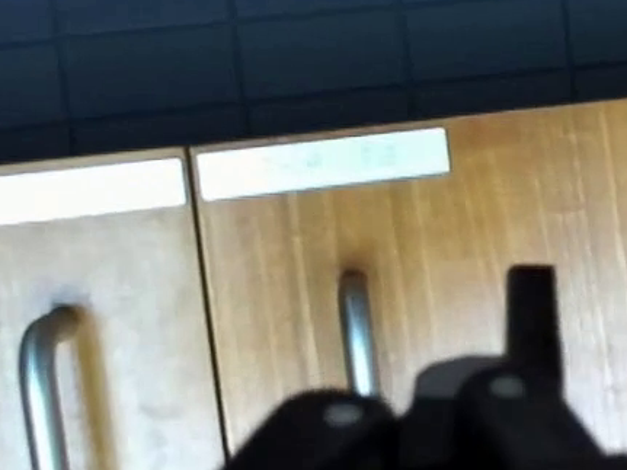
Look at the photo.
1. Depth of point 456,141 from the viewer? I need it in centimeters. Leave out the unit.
33.4
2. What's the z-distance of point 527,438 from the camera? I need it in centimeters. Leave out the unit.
11.3
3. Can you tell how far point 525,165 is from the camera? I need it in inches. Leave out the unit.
13.1
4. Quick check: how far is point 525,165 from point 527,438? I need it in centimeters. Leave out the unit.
22.8
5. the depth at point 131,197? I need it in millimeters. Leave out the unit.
348
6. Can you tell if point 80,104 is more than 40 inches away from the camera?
No.
